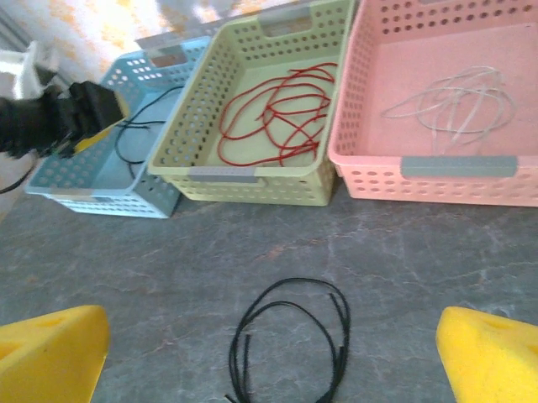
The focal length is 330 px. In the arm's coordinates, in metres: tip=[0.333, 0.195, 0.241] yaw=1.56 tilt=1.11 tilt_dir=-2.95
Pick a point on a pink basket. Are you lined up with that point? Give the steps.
Pink basket: at (458, 180)
Where the gripper would land if lowered vertically: (372, 391)
Error right in the picture ≈ 0.103 m
Error up in the picture ≈ 0.150 m
Picture right, in the arm's axes = (cos(yaw), sin(yaw)) = (cos(1.56), sin(1.56)) = (0.011, 1.000)
Picture up, in the arm's axes = (-sin(yaw), cos(yaw)) = (-1.000, 0.011)
Move = error right * picture right + error up * picture up = 0.103 * (0.011, 1.000) + 0.150 * (-1.000, 0.011) = (-0.149, 0.105) m
New position = tip + move = (0.333, 0.195) + (-0.149, 0.105) = (0.184, 0.300) m
Distance to move = sqrt((-0.149)^2 + 0.105^2) = 0.182 m
Lined up (within 0.02 m)? 0.182 >= 0.02, so no
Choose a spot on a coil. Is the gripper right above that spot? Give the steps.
Coil: at (303, 280)
Where the gripper would land if lowered vertically: (372, 391)
Error right in the picture ≈ -0.051 m
Error up in the picture ≈ 0.097 m
Picture right, in the arm's axes = (cos(yaw), sin(yaw)) = (cos(1.56), sin(1.56)) = (0.011, 1.000)
Picture up, in the arm's axes = (-sin(yaw), cos(yaw)) = (-1.000, 0.011)
Move = error right * picture right + error up * picture up = -0.051 * (0.011, 1.000) + 0.097 * (-1.000, 0.011) = (-0.098, -0.050) m
New position = tip + move = (0.333, 0.195) + (-0.098, -0.050) = (0.235, 0.145) m
Distance to move = sqrt((-0.098)^2 + (-0.050)^2) = 0.110 m
Lined up (within 0.02 m)? 0.110 >= 0.02, so no
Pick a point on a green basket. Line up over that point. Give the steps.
Green basket: at (252, 180)
Where the gripper would land if lowered vertically: (372, 391)
Error right in the picture ≈ -0.077 m
Error up in the picture ≈ 0.177 m
Picture right, in the arm's axes = (cos(yaw), sin(yaw)) = (cos(1.56), sin(1.56)) = (0.011, 1.000)
Picture up, in the arm's axes = (-sin(yaw), cos(yaw)) = (-1.000, 0.011)
Move = error right * picture right + error up * picture up = -0.077 * (0.011, 1.000) + 0.177 * (-1.000, 0.011) = (-0.178, -0.075) m
New position = tip + move = (0.333, 0.195) + (-0.178, -0.075) = (0.155, 0.120) m
Distance to move = sqrt((-0.178)^2 + (-0.075)^2) = 0.193 m
Lined up before moving (within 0.02 m)? 0.193 >= 0.02, so no
